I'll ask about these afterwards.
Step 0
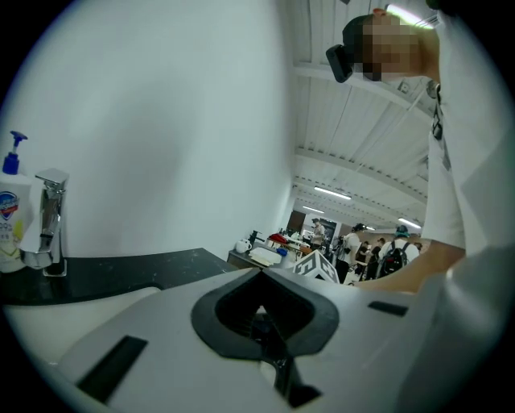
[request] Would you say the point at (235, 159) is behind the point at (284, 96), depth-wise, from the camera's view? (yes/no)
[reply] No.
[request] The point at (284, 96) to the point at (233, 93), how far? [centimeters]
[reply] 85.8 cm.
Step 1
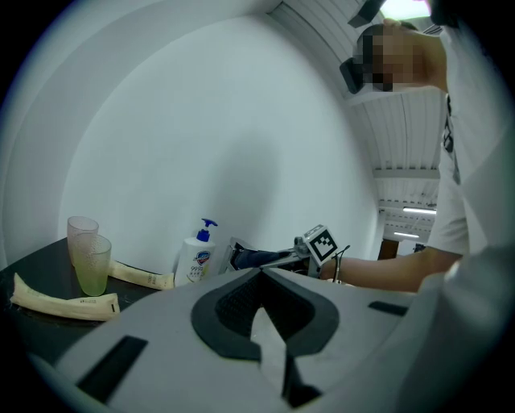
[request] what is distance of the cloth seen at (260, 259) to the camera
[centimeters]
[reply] 26.5 cm.
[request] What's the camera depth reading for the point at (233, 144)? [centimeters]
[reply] 37.3 cm.
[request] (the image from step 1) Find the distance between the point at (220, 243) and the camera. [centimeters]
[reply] 37.8 cm.
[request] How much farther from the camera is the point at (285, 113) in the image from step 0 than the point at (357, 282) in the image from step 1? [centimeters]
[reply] 86.2 cm.
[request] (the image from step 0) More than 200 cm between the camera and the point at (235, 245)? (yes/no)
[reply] No.
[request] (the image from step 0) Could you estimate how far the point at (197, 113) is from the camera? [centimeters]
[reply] 30.9 cm.
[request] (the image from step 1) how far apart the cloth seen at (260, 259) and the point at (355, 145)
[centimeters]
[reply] 149.4 cm.
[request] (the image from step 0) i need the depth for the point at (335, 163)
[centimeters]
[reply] 238.6 cm.
